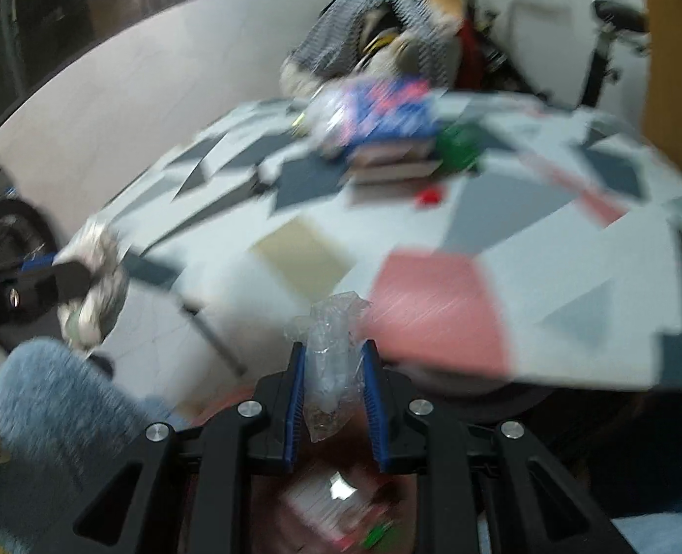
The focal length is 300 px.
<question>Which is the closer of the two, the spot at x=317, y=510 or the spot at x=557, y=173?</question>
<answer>The spot at x=557, y=173</answer>
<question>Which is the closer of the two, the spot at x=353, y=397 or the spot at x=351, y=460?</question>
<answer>The spot at x=353, y=397</answer>
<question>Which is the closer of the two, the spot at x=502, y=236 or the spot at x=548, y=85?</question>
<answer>The spot at x=502, y=236</answer>
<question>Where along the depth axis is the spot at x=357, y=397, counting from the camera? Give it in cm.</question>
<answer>11.5 cm</answer>
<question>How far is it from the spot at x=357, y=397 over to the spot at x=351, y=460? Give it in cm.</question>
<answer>38.2 cm</answer>
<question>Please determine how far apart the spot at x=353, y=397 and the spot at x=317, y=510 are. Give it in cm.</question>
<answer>42.3 cm</answer>
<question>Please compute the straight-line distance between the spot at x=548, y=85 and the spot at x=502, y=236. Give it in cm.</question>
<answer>132.0 cm</answer>
